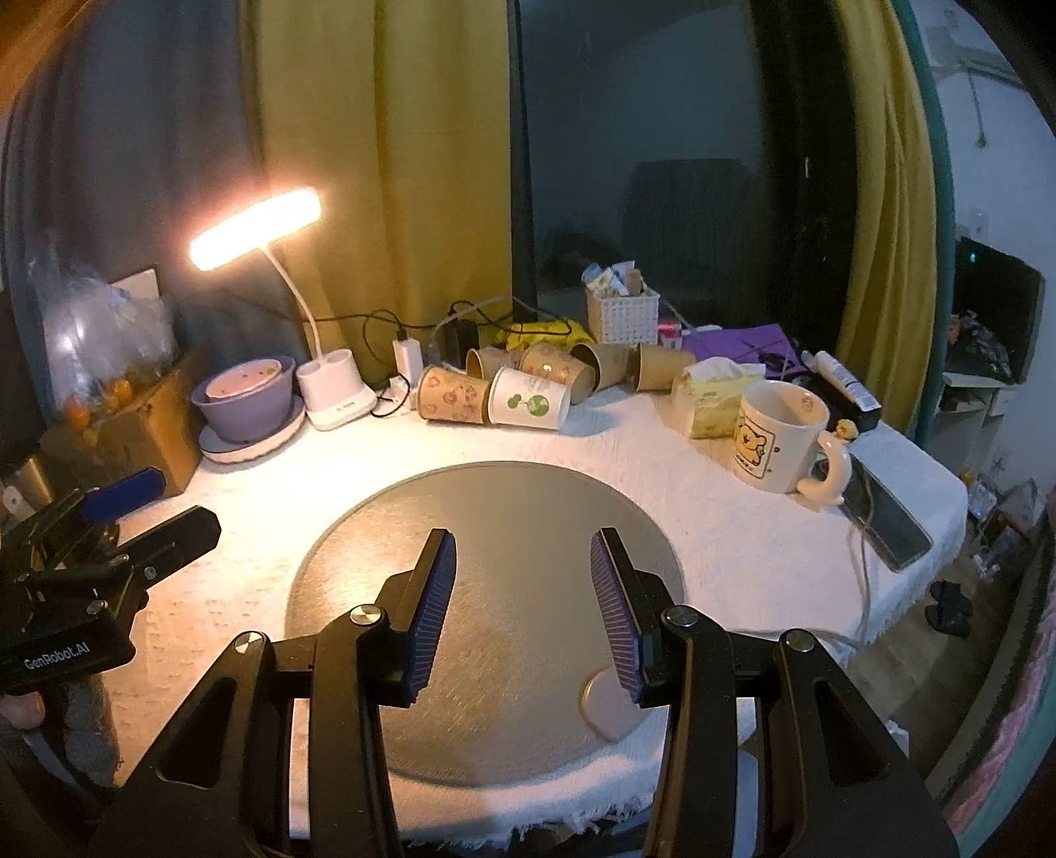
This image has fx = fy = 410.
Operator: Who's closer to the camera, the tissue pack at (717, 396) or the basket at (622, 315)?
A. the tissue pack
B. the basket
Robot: A
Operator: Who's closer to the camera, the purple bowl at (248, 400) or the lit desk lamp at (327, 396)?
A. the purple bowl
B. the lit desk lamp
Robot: A
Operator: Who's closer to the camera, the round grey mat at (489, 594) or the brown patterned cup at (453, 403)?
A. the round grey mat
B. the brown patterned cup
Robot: A
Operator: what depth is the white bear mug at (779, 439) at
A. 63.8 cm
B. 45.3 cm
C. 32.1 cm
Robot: C
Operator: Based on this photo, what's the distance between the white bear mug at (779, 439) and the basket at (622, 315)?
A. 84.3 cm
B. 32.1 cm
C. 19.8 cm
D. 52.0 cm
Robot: B
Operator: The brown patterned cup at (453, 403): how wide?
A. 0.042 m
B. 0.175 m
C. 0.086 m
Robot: C
